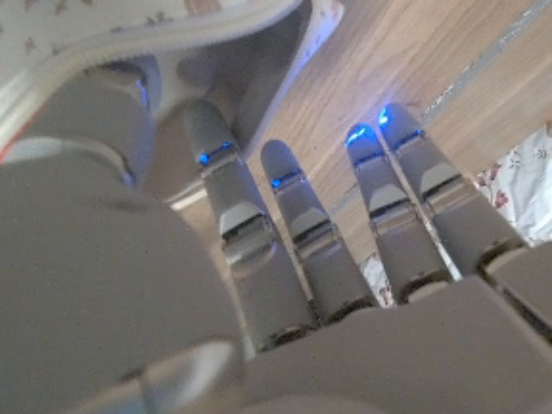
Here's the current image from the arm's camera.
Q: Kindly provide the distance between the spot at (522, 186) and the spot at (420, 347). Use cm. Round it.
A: Approximately 55 centimetres
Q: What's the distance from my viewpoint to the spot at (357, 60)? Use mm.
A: Approximately 230 millimetres
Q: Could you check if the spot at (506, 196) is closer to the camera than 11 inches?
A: No
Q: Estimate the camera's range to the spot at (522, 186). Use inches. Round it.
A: Approximately 21 inches
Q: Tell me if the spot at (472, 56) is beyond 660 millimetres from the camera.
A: No
